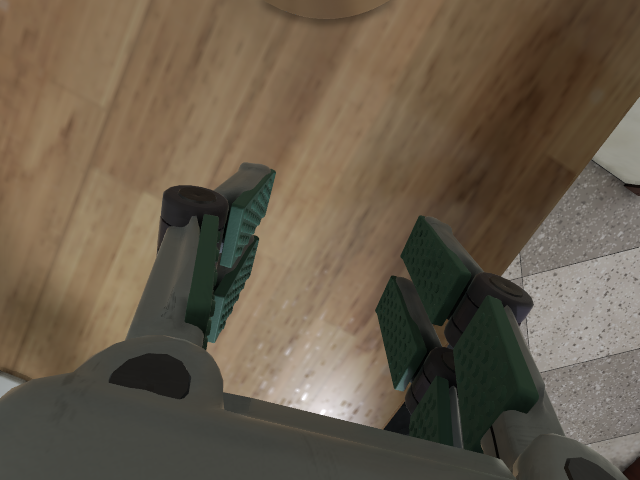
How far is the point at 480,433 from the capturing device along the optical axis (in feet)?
0.204

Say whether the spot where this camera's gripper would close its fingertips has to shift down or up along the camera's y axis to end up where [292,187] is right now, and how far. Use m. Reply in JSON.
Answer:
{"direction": "up", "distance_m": 0.050}

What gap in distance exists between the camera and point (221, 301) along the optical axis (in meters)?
0.102

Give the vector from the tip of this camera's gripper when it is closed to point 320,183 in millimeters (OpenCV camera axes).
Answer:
(-3, -53, 126)

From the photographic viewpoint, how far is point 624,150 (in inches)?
38.61

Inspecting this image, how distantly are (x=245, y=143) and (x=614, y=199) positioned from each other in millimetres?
1491

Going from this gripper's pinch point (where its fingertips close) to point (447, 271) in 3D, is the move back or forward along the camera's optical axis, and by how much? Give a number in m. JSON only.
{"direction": "back", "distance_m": 0.027}

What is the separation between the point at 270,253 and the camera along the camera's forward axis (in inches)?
10.62

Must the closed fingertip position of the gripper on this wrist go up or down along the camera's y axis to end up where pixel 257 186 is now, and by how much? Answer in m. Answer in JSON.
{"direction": "up", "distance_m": 0.026}

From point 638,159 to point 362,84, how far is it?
3.901 ft

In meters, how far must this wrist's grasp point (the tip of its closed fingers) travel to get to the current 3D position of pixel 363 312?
0.172

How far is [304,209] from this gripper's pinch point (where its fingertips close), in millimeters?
136

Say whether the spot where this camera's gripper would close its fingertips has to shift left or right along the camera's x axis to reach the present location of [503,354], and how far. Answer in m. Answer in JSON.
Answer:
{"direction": "right", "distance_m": 0.033}

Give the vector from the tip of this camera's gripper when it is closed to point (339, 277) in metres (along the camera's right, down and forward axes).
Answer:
(0.013, 0.022, 0.149)

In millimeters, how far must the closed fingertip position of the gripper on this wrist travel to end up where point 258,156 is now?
147

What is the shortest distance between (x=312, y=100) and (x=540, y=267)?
53.76 inches

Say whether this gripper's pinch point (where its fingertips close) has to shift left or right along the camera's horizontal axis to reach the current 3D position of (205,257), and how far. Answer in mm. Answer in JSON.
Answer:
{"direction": "left", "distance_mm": 25}

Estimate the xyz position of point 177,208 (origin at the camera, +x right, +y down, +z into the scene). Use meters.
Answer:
(-0.033, -0.007, 0.077)

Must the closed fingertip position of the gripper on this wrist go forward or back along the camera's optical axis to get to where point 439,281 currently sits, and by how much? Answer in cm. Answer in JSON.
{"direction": "back", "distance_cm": 2.4}

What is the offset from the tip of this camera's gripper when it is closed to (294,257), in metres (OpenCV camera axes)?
(-0.025, 0.005, 0.143)
